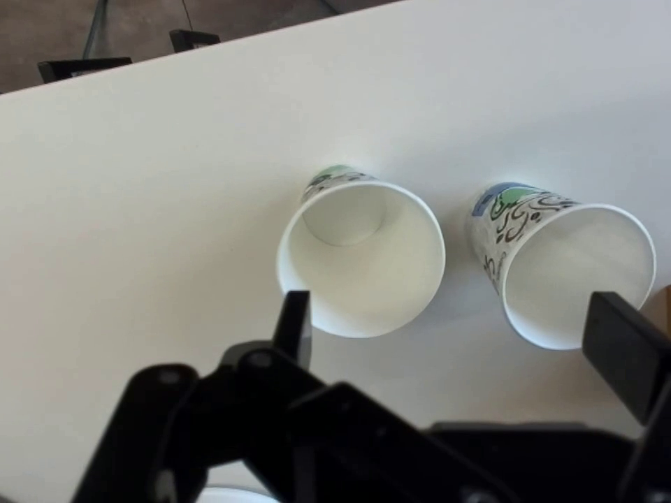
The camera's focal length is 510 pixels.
the surface at (438, 55) vs the surface at (48, 385) farther: The surface at (48, 385).
depth reading for the surface at (2, 307): 38.1 centimetres.
depth to the surface at (486, 419): 45.3 centimetres.
